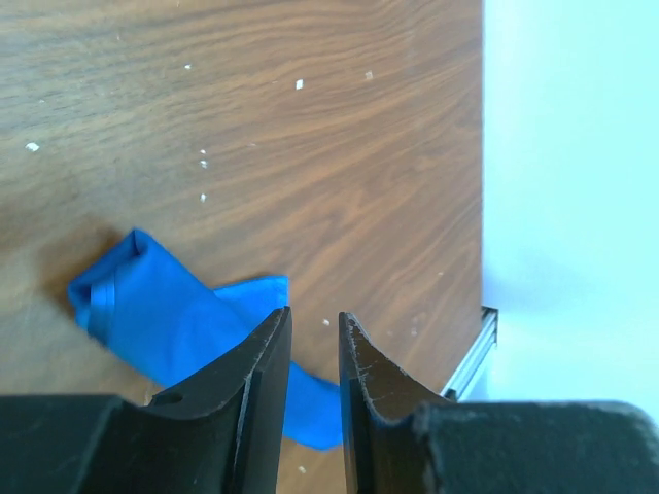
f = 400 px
### teleop check: sideways distance from claw to the blue cloth located at (136, 301) (millimeters)?
84 millimeters to the left

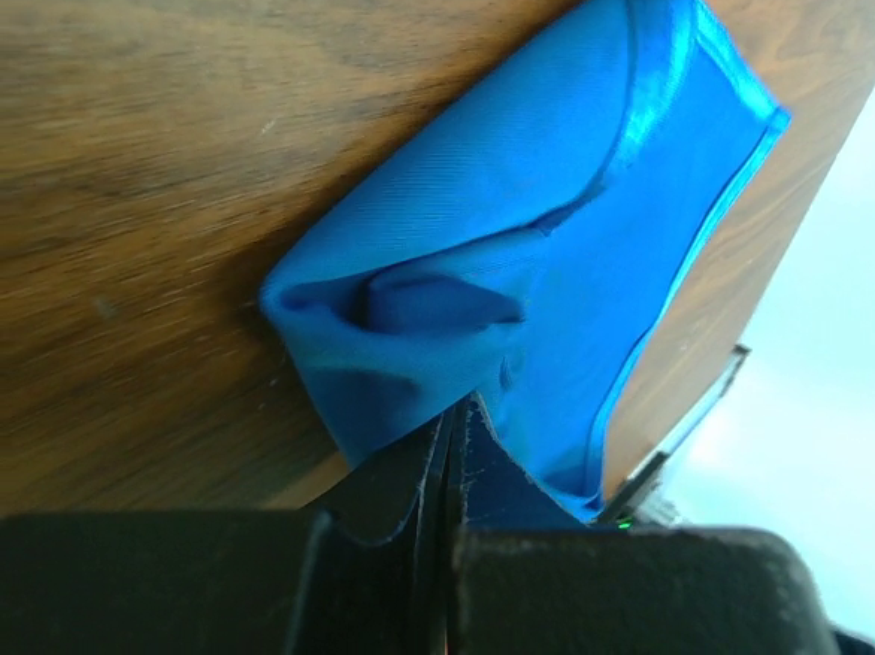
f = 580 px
### teleop check: sideways distance from claw to the blue cloth located at (509, 260) (millimeters)?
13 millimeters to the right

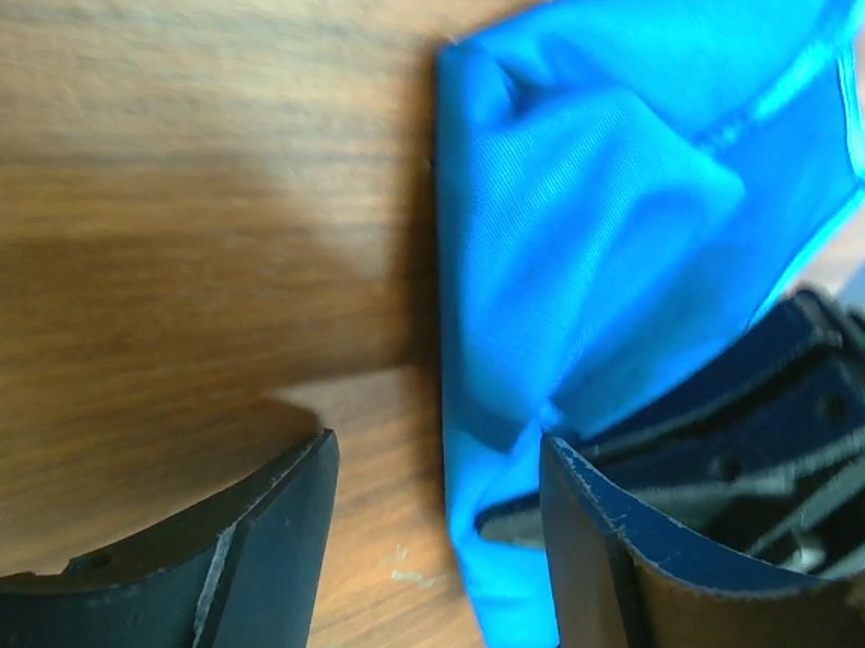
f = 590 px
### teleop check: sideways distance from claw to the blue cloth located at (655, 151) (millimeters)?
58 millimeters to the right

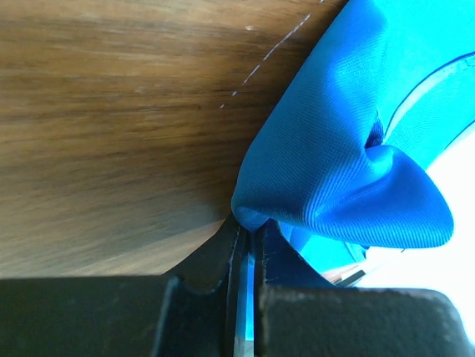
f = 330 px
### teleop check: sideways distance from claw to the blue cloth located at (414, 64) (millimeters)?
72 millimeters to the right

